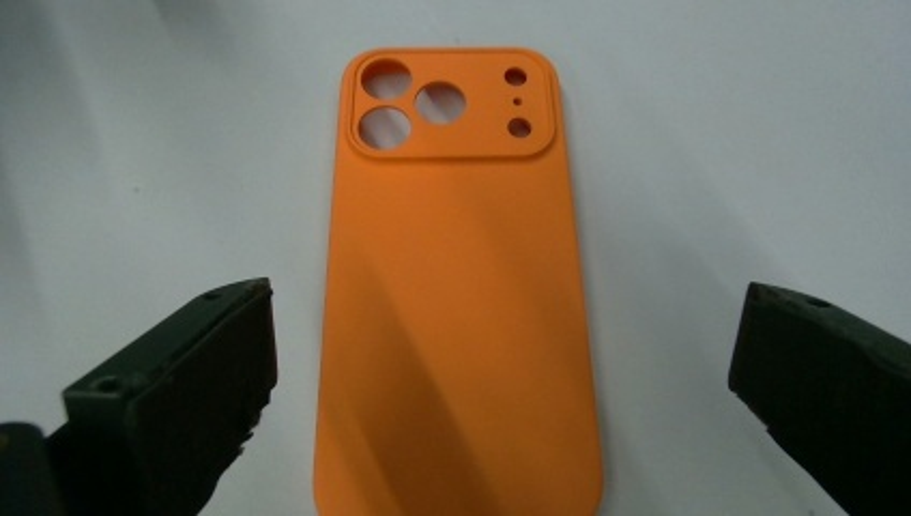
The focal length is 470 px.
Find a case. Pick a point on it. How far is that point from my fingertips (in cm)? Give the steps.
Where the fingertips would meet: at (492, 285), depth: about 11.2 cm
Case: at (463, 267), depth: about 13.6 cm
Forward = object depth - fingertip depth = 13.6 - 11.2 = 2.4 cm
Right of the fingertips: about -0.7 cm
Down from the fingertips: about -0.4 cm
Straight-line distance = sqrt(forward^2 + right^2 + down^2) = sqrt(2.4^2 + (-0.7)^2 + (-0.4)^2) = 2.5 cm
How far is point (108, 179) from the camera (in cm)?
16.0
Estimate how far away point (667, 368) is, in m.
0.14
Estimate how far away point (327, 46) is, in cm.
17.8
